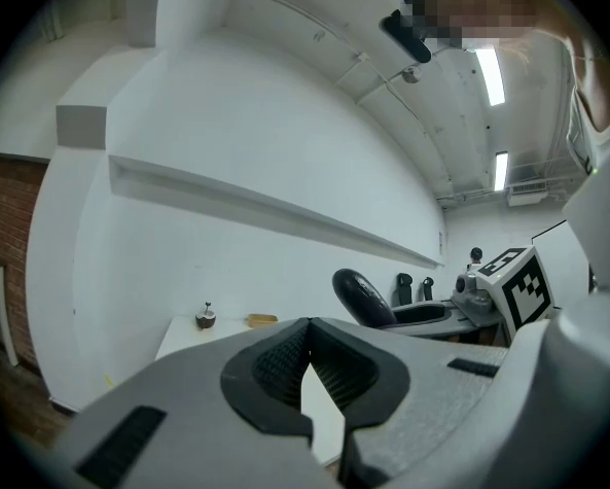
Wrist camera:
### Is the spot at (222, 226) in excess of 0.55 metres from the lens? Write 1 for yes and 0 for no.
1

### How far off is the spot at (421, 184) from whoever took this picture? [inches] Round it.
99 inches

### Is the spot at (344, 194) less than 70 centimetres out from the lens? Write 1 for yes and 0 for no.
0

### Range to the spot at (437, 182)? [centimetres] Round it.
269 centimetres

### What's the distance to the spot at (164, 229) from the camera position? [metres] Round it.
0.67 metres

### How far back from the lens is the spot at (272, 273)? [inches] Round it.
39 inches

